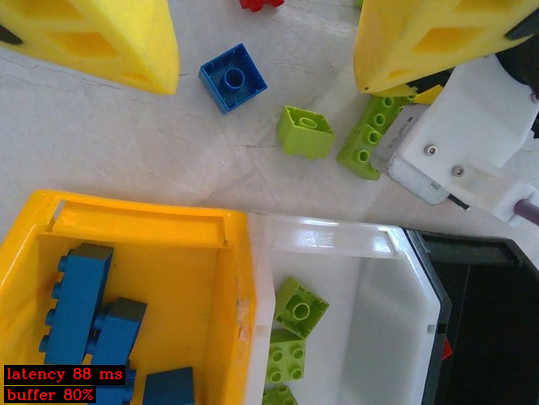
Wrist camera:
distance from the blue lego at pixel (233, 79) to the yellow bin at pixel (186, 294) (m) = 0.150
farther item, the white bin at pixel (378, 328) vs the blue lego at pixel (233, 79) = white bin
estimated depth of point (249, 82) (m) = 0.218
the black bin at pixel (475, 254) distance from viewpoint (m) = 0.264
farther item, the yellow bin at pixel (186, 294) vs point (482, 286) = point (482, 286)
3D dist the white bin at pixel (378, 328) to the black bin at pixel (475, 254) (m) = 0.101
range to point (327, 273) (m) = 0.268
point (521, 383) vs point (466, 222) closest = point (521, 383)
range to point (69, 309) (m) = 0.184
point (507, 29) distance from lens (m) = 0.060
